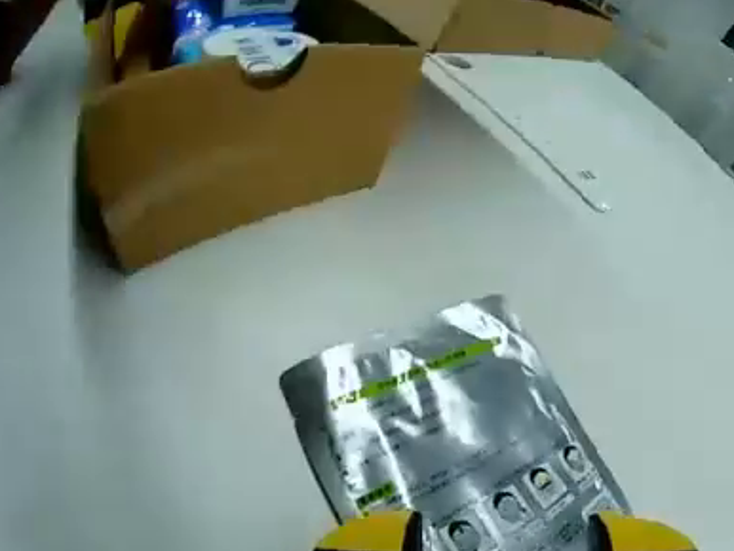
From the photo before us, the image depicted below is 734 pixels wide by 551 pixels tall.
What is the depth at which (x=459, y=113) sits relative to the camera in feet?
1.106

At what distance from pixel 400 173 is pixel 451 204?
40 mm

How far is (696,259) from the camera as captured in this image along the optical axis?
11.71 inches

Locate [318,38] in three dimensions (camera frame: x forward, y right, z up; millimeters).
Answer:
(253, -47, 168)

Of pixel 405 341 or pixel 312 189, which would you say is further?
pixel 312 189

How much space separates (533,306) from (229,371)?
0.530 feet

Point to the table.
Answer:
(80, 500)

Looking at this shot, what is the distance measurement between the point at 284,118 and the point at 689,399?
283 millimetres

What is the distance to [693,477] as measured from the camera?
0.492 ft

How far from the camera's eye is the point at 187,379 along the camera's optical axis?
15.3 cm

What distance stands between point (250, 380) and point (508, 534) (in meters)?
0.122

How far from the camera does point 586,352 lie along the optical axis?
0.643 ft

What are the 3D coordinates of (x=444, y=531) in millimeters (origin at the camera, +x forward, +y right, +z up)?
(128, 24, -96)

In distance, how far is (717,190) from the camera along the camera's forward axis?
46.7cm

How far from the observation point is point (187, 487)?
12.6 centimetres

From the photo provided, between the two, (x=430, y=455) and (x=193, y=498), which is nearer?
(x=193, y=498)

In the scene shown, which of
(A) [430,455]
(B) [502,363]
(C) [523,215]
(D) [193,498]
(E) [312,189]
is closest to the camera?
(D) [193,498]

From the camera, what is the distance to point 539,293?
0.217 meters
